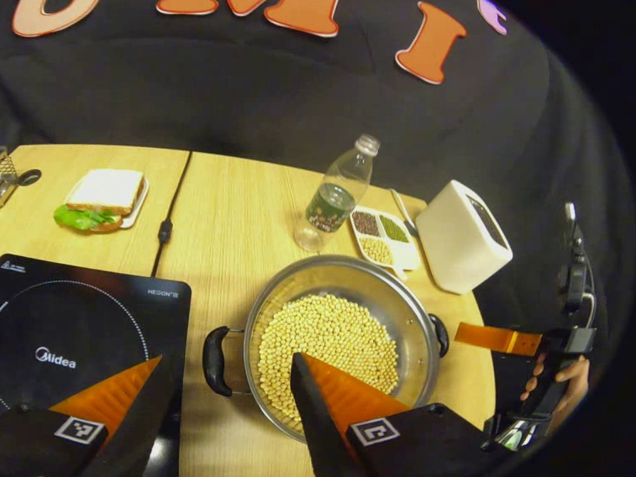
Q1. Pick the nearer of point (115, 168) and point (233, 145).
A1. Point (115, 168) is closest.

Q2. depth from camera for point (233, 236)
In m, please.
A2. I'd say 0.393 m.

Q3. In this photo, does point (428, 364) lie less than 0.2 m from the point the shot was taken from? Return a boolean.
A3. False

